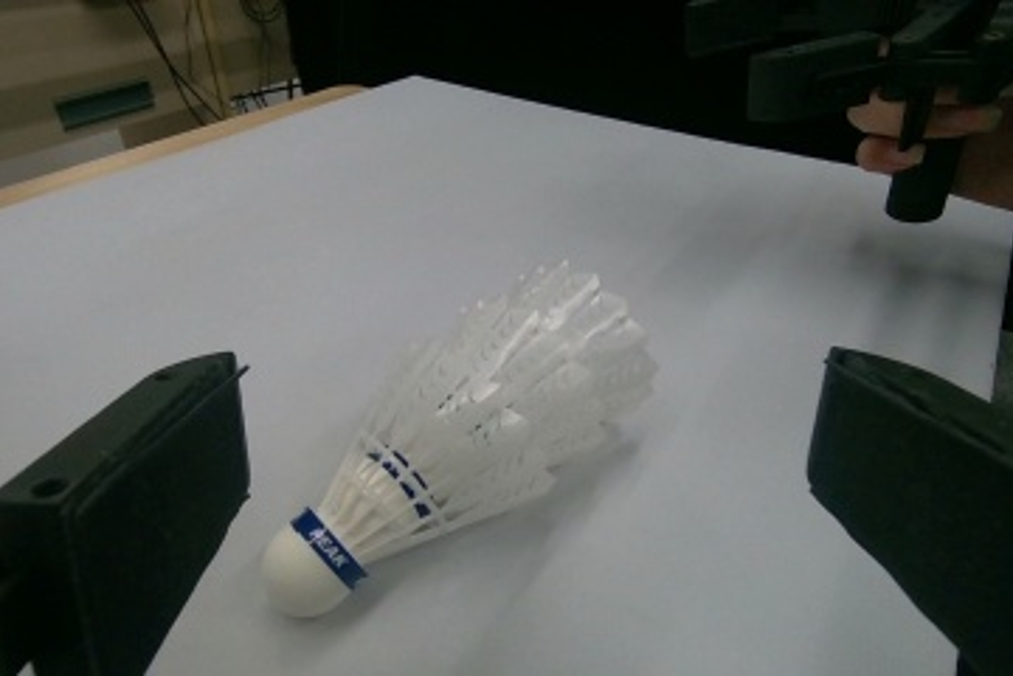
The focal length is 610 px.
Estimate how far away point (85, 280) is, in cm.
31.5
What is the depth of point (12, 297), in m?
0.303
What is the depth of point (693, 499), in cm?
20.2
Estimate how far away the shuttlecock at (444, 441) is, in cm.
18.1
